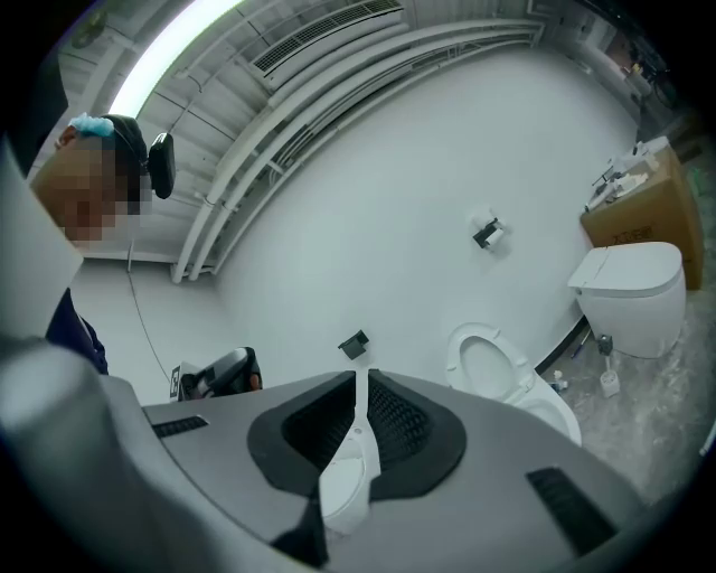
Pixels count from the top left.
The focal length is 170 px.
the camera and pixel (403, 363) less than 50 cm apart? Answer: no
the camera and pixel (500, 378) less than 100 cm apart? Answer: yes
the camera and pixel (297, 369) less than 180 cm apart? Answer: yes
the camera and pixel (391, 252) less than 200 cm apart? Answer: yes
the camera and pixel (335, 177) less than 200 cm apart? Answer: yes
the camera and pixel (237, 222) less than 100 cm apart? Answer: no
